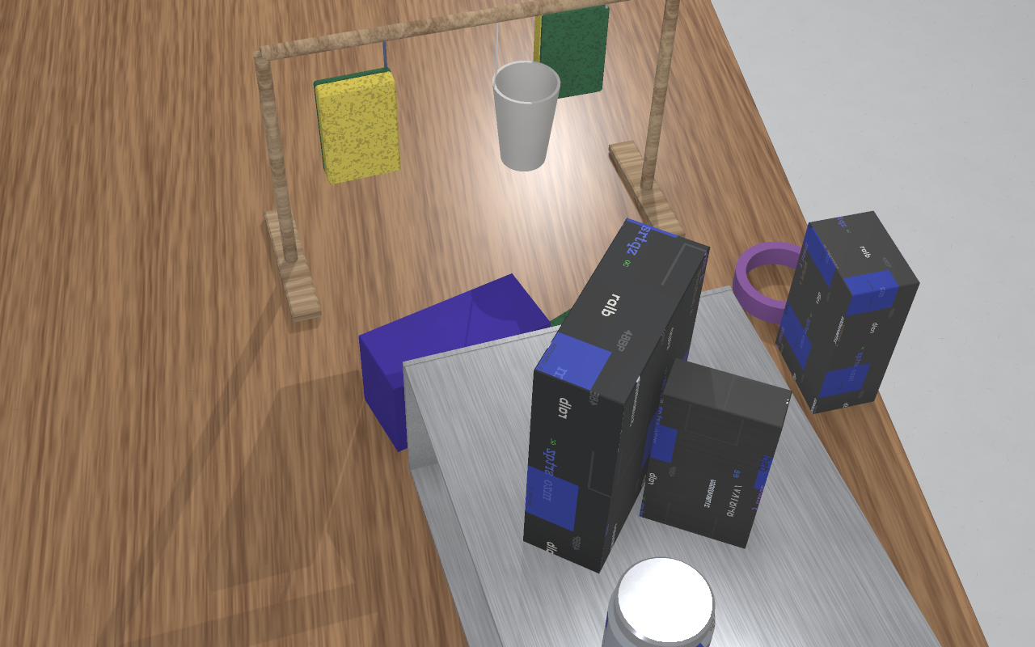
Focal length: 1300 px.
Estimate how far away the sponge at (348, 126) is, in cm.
123.4
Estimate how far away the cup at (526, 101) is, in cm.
128.8
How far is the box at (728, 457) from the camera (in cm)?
90.2
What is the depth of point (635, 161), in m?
1.490
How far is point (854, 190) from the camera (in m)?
2.692
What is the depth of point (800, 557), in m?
0.985
